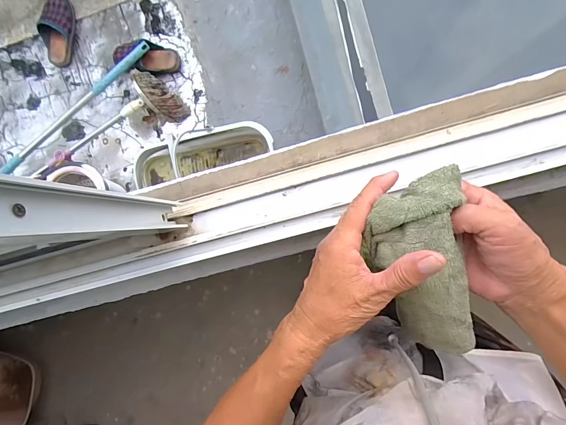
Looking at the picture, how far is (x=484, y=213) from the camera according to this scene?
10.33 inches

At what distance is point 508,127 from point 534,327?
0.23 m

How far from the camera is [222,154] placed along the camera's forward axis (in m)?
1.30

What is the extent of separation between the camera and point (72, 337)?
1.21 metres

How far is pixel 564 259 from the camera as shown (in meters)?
1.14

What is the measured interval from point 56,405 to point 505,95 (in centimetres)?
167.6

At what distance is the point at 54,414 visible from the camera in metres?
1.22

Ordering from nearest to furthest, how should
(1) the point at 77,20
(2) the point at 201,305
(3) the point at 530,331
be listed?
(3) the point at 530,331, (2) the point at 201,305, (1) the point at 77,20

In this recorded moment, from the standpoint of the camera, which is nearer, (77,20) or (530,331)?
(530,331)

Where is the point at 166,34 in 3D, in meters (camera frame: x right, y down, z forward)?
(-0.458, -0.694, 1.340)

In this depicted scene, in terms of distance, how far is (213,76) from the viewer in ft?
4.34

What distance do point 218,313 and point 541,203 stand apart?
1.17 m

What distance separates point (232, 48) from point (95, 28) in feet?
1.85

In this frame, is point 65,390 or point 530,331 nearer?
point 530,331

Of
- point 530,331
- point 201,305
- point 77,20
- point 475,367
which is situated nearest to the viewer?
point 530,331

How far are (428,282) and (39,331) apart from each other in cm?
141.6

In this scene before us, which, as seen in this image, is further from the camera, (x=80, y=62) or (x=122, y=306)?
(x=80, y=62)

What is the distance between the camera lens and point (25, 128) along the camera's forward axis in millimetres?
1331

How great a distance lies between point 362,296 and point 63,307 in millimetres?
430

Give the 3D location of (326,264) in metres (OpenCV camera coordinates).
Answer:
(0.035, 0.043, 0.272)

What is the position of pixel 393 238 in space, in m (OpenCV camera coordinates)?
(0.089, 0.022, 0.274)

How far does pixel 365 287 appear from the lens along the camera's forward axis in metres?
0.26

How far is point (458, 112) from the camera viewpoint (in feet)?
1.50
